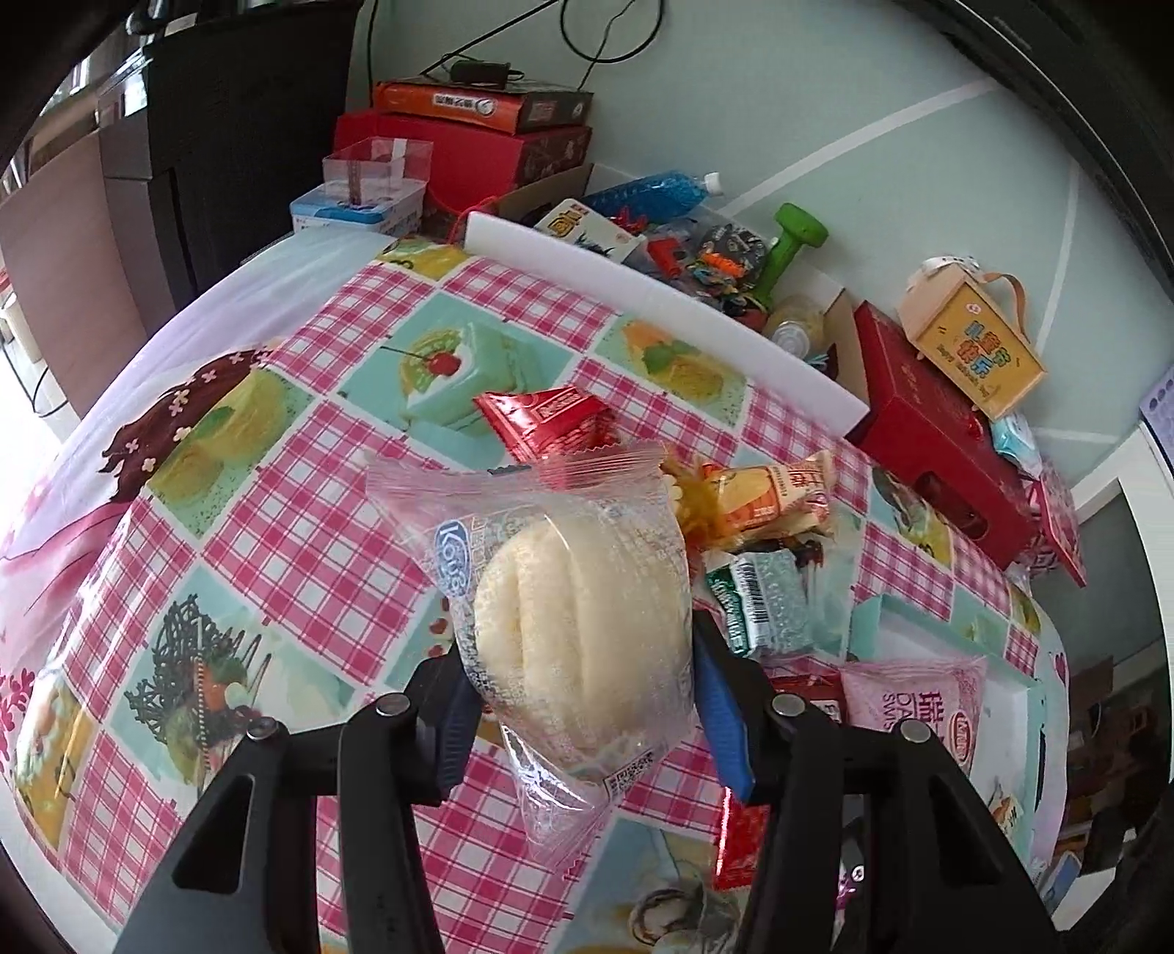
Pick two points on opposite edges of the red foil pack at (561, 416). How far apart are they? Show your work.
Physical size ≈ 6.0 cm
Edge pixels: (493, 430), (607, 407)
Size in pixels = √((607 - 493)² + (430 - 407)²) = 116 px
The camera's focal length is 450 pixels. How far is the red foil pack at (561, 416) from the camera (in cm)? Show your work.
Distance = focal length · physical size / size in pixels = 450 · 6.0 / 116 = 23.3 cm
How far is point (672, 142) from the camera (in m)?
0.472
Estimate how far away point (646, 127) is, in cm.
46.4
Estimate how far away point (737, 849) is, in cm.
17.0
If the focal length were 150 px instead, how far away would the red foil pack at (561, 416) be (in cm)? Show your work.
Distance = focal length · physical size / size in pixels = 150 · 6.0 / 116 = 7.8 cm
